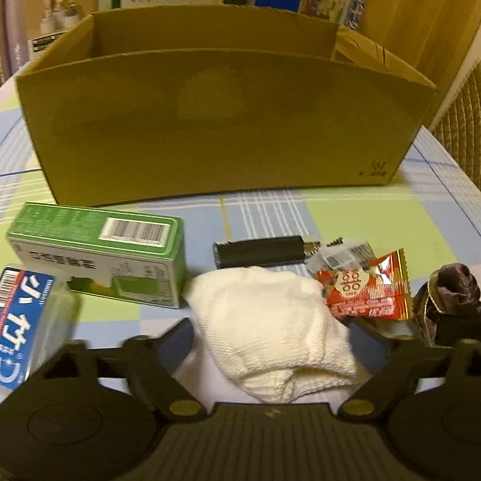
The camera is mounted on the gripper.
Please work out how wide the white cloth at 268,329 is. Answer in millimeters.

About 64 millimeters.

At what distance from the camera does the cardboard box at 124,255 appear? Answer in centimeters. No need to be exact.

14 centimeters or so.

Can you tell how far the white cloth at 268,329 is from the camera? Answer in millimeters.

Estimated at 139 millimeters.

